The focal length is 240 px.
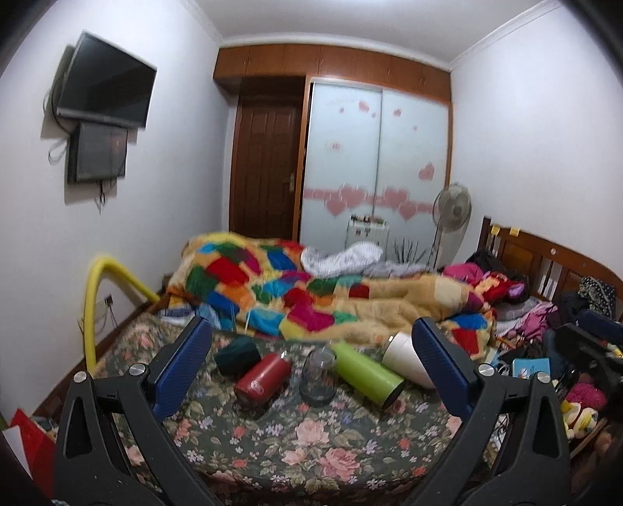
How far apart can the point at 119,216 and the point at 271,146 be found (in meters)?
2.07

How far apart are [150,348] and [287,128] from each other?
9.178 feet

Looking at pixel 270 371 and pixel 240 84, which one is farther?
pixel 240 84

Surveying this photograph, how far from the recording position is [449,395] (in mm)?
70

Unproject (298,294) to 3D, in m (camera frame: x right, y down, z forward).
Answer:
(-0.052, 0.165, 0.889)

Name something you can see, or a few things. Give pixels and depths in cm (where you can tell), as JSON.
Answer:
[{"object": "yellow rail", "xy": [89, 311]}, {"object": "lime green bottle", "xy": [368, 374], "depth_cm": 38.4}, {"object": "patchwork quilt", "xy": [311, 292]}, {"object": "dark green cup", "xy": [237, 354], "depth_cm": 41.2}, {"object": "floral bed cover", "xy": [304, 440], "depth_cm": 29.7}, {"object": "clear glass", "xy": [318, 375]}]

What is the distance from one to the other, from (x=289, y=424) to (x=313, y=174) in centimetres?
216.7

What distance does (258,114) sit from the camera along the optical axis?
262.3cm

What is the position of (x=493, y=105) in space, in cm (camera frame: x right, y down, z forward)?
(147.4, -118.6, 124.9)

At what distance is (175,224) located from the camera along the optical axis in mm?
1841

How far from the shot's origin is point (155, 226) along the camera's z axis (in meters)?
1.53

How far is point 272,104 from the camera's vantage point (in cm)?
258.1

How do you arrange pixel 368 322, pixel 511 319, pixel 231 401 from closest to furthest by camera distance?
1. pixel 231 401
2. pixel 368 322
3. pixel 511 319

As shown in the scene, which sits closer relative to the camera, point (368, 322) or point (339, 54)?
point (368, 322)

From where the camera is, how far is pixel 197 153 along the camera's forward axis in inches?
79.73

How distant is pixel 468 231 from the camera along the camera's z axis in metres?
1.81

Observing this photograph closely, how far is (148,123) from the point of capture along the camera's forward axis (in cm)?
117.7

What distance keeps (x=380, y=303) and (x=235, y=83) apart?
2666mm
